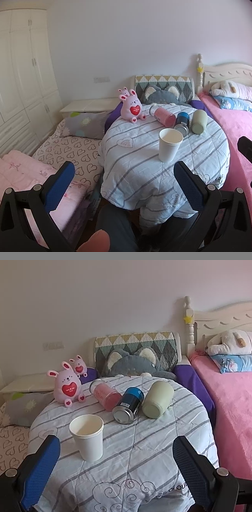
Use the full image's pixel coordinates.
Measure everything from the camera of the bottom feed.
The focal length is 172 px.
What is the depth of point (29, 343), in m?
1.703
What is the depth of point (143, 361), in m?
1.209
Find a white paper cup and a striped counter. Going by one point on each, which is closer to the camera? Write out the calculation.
White paper cup: pixel (88, 439), depth ≈ 33.0 cm
Striped counter: pixel (146, 453), depth ≈ 36.7 cm
Comparison: 33.0 < 36.7
Closer: white paper cup
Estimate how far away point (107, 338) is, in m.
1.427
